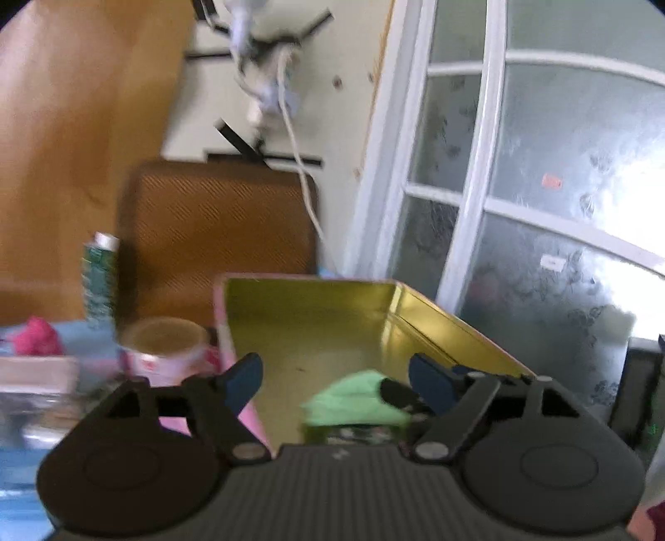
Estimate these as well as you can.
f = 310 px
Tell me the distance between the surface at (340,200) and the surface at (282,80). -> 29.6 cm
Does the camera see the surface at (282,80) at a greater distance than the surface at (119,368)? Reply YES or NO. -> YES
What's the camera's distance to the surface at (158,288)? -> 43.8 cm
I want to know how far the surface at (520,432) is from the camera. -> 6.0 cm
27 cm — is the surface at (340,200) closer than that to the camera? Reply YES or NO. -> NO
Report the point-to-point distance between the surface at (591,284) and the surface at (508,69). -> 36.8 cm
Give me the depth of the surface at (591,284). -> 32.1 cm
